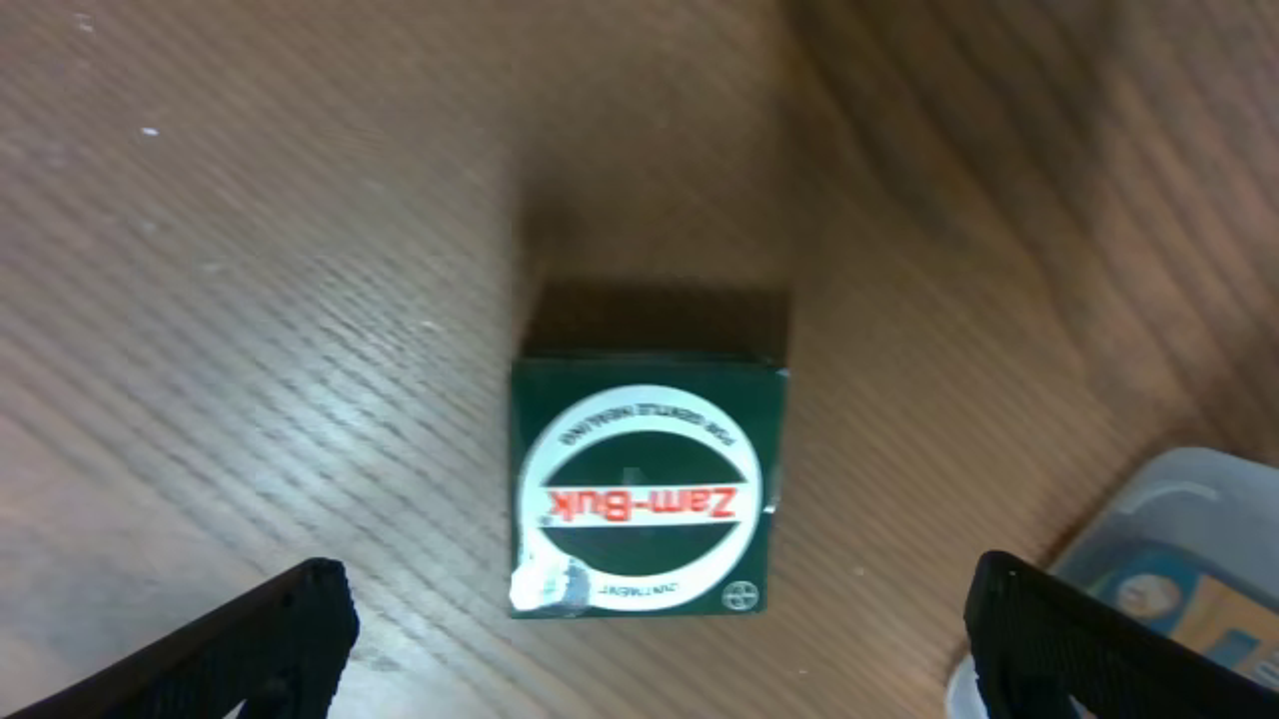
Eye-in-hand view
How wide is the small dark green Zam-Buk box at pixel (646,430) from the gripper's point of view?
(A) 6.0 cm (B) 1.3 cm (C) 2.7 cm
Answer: A
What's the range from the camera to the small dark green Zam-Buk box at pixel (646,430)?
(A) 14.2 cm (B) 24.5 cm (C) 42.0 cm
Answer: A
